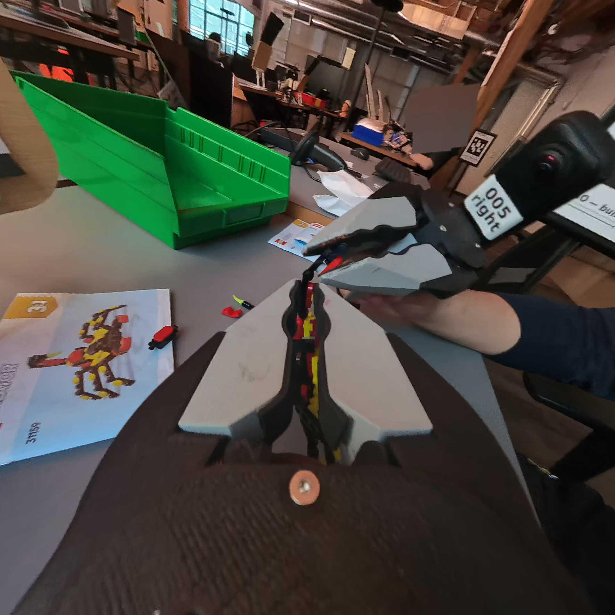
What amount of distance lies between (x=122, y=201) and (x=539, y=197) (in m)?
0.403

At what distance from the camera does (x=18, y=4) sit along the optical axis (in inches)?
52.02

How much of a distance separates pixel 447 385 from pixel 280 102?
13.880 feet

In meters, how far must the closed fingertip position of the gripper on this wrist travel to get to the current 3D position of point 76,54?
2.098

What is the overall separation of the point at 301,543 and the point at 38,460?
169 millimetres

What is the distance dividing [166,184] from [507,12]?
23.794ft

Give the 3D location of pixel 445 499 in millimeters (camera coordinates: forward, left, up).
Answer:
(48, -26, -36)

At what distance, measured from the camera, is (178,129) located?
1.513 feet

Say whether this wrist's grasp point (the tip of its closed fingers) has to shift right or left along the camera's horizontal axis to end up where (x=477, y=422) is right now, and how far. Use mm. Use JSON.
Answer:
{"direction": "right", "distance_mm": 43}

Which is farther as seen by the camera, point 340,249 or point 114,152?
point 114,152

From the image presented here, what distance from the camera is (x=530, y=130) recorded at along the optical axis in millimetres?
4900

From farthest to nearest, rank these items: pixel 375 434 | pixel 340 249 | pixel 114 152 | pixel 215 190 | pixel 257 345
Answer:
1. pixel 215 190
2. pixel 114 152
3. pixel 340 249
4. pixel 257 345
5. pixel 375 434

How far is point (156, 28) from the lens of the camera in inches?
177.78

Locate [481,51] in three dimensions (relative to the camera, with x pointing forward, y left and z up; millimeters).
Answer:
(4780, -3225, 4738)

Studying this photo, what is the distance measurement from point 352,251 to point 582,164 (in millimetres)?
134

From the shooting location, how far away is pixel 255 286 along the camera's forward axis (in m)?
0.298

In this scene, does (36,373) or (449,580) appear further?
(36,373)

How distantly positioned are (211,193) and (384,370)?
48.4 centimetres

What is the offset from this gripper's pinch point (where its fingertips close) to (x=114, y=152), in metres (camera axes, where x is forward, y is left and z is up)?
(0.115, 0.200, 0.146)

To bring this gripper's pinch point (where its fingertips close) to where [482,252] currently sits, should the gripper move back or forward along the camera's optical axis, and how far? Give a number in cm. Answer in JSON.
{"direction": "forward", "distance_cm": 5.0}

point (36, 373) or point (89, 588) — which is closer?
point (89, 588)

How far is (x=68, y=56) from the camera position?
1294mm

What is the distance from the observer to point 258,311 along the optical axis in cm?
10.6

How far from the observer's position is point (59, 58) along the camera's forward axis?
1.283 metres

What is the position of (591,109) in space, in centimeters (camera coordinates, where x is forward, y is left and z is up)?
(377.6, -415.0, 289.4)

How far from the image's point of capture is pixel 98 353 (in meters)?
0.182

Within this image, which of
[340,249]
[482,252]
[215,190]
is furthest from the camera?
[215,190]
